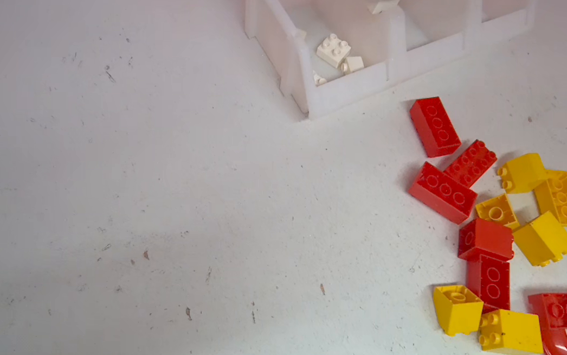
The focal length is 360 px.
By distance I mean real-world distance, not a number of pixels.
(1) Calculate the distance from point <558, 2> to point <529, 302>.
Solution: 49.5cm.
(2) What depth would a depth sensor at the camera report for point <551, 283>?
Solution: 36.8cm.
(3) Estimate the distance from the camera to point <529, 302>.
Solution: 34.7cm.
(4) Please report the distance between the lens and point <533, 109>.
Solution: 48.4cm.
